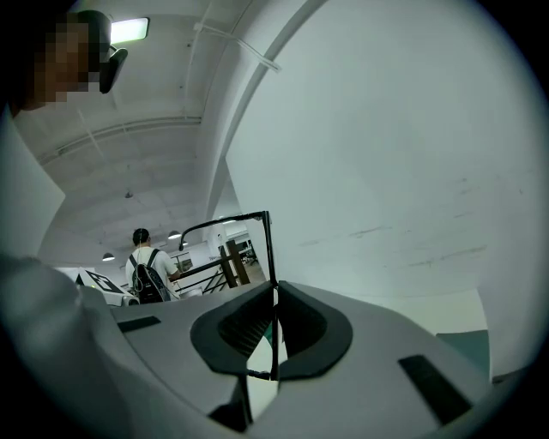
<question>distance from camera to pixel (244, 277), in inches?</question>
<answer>88.4in</answer>
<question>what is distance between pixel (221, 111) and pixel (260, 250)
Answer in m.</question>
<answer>1.528m</answer>
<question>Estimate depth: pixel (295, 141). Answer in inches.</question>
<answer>23.0in</answer>
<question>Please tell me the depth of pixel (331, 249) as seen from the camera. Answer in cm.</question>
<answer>57.2cm</answer>
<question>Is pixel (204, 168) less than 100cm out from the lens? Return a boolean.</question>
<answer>false</answer>
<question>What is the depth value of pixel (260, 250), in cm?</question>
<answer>117.6cm</answer>
